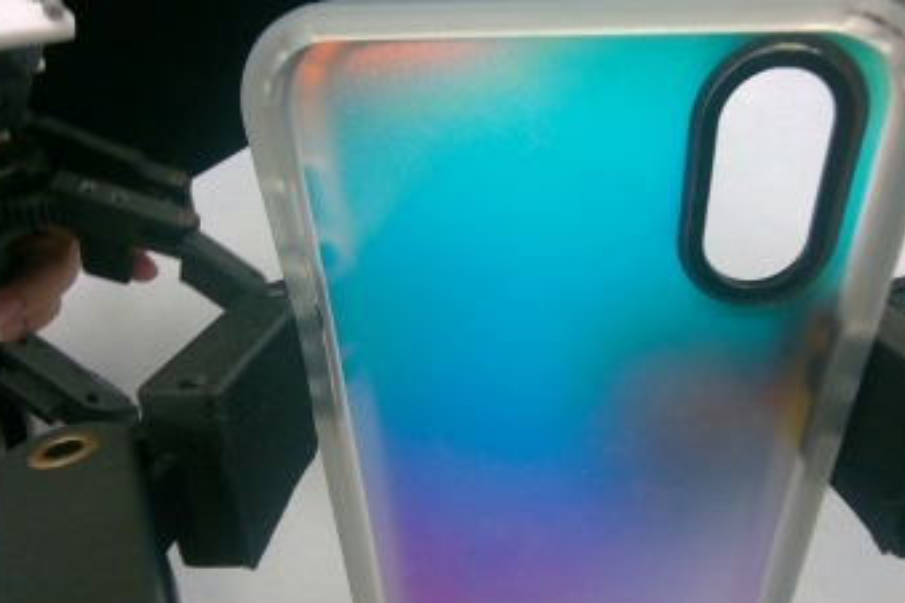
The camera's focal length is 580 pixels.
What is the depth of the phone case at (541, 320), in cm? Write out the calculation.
Actual size ≈ 7.7 cm
Opposite edges: (300, 320), (876, 320)
Apparent size = 876 - 300 = 576 px
Distance = focal length * actual size / apparent size = 580 * 7.7 / 576 = 7.8 cm
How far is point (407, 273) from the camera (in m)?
0.08
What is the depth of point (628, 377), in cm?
8.2
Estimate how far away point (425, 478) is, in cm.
9.4
